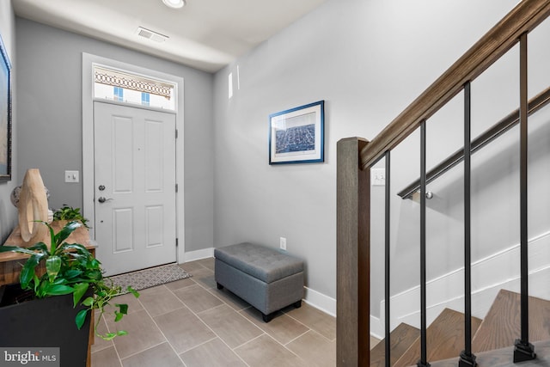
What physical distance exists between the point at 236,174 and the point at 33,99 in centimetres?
214

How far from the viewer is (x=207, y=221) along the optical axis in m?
3.84

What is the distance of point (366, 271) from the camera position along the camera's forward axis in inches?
37.3

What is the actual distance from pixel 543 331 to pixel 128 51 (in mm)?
4007

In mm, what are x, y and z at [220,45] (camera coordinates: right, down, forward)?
(-615, -1550, 3061)

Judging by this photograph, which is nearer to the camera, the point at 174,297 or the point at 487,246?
the point at 487,246

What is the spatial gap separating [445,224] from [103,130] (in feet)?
10.9

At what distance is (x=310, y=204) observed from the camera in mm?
2475

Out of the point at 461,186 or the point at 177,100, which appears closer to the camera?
the point at 461,186

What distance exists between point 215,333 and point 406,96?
7.09 ft

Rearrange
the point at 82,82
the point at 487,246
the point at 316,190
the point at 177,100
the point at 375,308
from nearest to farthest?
the point at 487,246 → the point at 375,308 → the point at 316,190 → the point at 82,82 → the point at 177,100

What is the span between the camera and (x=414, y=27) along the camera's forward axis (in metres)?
1.79

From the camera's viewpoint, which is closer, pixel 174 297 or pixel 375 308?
pixel 375 308

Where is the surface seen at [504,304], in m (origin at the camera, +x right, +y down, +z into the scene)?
(1.04, 0.55, 1.23)

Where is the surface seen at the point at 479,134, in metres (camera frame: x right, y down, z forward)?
(1.13, -0.27, 1.50)

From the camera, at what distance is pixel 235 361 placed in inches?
67.3

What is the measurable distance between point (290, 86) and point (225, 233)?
6.77 ft

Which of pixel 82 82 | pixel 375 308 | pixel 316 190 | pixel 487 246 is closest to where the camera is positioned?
pixel 487 246

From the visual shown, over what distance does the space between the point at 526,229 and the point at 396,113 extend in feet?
4.52

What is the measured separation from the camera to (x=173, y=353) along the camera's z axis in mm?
1784

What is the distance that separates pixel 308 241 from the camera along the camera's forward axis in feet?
8.20

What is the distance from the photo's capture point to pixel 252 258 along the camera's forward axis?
8.11ft

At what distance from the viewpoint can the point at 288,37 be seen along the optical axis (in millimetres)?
2670
